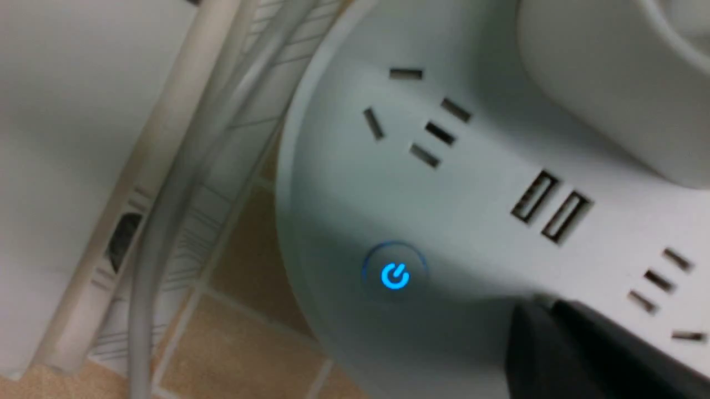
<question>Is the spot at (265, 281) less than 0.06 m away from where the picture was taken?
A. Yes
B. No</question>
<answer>B</answer>
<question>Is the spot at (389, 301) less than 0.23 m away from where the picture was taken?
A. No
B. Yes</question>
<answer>B</answer>
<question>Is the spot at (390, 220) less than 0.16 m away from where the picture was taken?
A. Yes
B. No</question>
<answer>A</answer>
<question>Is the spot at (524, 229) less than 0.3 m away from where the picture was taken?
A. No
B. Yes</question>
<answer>B</answer>
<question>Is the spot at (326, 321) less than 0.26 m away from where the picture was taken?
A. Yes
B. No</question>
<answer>A</answer>
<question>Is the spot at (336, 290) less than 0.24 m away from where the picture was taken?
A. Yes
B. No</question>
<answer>A</answer>
